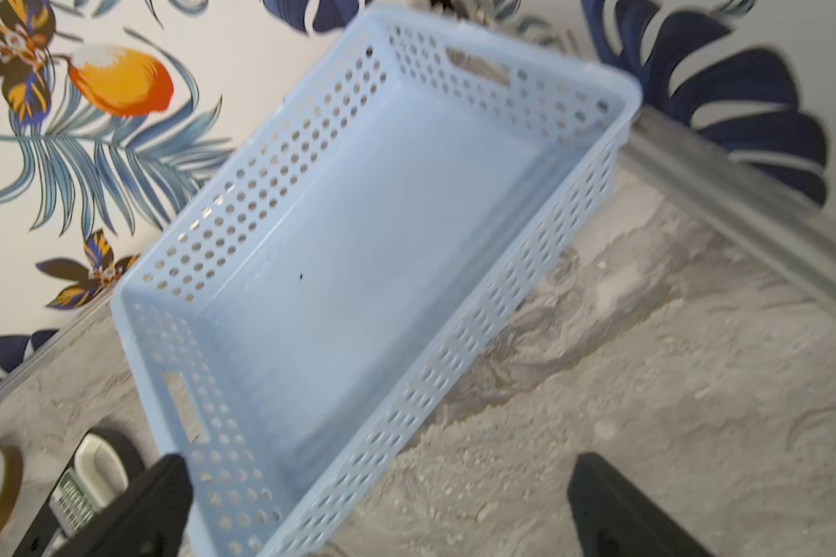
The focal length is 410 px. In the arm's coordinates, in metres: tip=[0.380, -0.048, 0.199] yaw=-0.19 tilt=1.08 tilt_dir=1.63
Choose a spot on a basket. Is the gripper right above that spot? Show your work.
Basket: pixel (314, 302)
Going straight down, the gripper lands at: (521, 508)
Gap right in the picture ≈ -0.160 m
Gap up in the picture ≈ 0.152 m
Picture right, in the arm's axes = (cos(yaw), sin(yaw)) = (cos(-0.19), sin(-0.19)) = (0.982, -0.189)
Picture up, in the arm's axes = (-sin(yaw), cos(yaw)) = (0.189, 0.982)
Move = gap right × picture right + gap up × picture up = -0.160 × (0.982, -0.189) + 0.152 × (0.189, 0.982) = (-0.128, 0.180) m
New position = tip + move = (0.380, -0.048) + (-0.128, 0.180) = (0.252, 0.132) m
Length of the move = √((-0.128)² + 0.180²) = 0.221 m
Lined up (within 0.02 m)? 0.221 ≥ 0.02, so no
